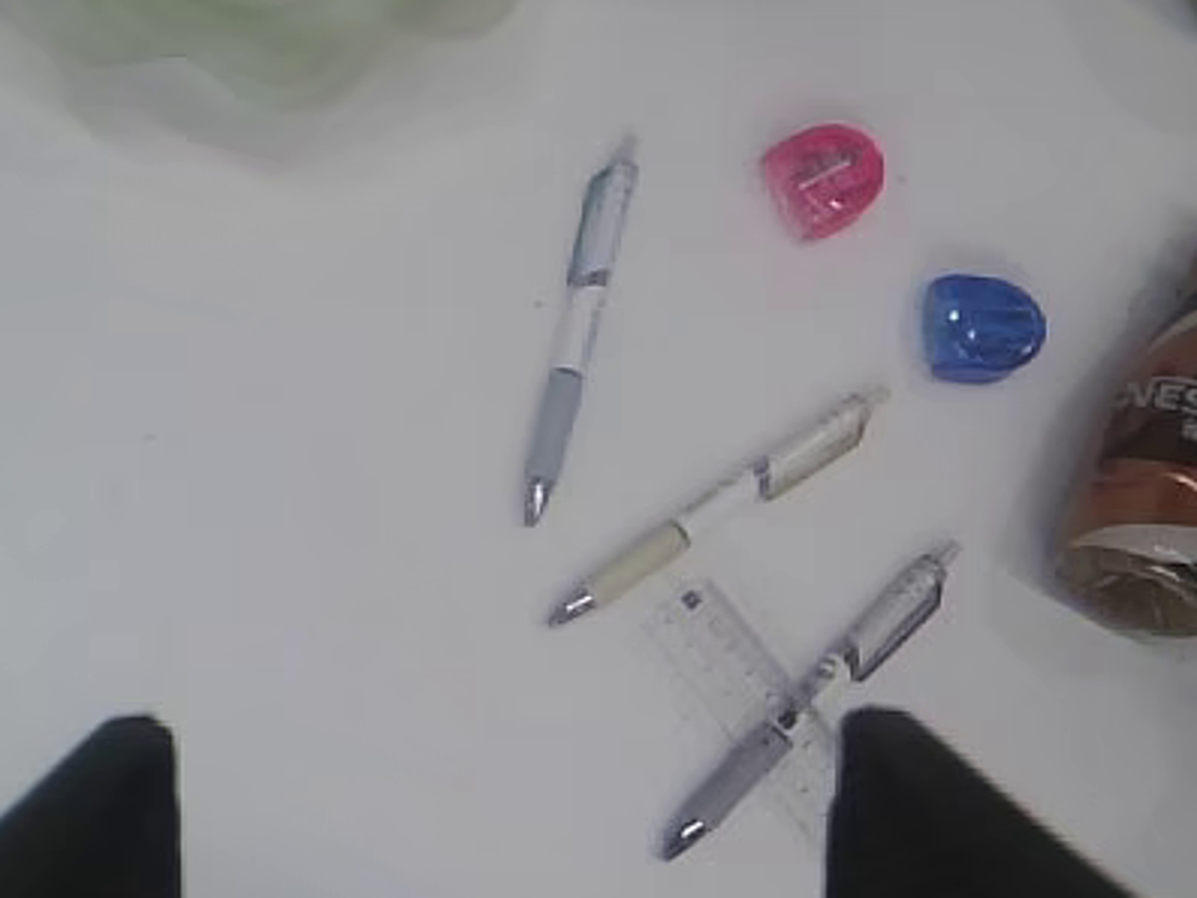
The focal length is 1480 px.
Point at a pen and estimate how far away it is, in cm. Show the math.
Pixel: (833, 435)
Opposite edges: (549, 621), (882, 403)
Size in pixels = √((882 - 549)² + (621 - 403)²) = 398 px
True size ≈ 14.4 cm
Depth = focal length × true size / size in pixels = 1480 × 14.4 / 398 = 53.5 cm
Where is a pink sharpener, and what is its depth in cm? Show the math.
Pixel: (827, 170)
Opposite edges: (776, 203), (878, 152)
Size in pixels = √((878 - 776)² + (203 - 152)²) = 114 px
True size ≈ 4.0 cm
Depth = focal length × true size / size in pixels = 1480 × 4.0 / 114 = 51.9 cm
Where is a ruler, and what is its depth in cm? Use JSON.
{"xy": [728, 676], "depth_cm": 49.0}
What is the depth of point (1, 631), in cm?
46.5
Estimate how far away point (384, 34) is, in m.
0.530
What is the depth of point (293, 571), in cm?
48.2
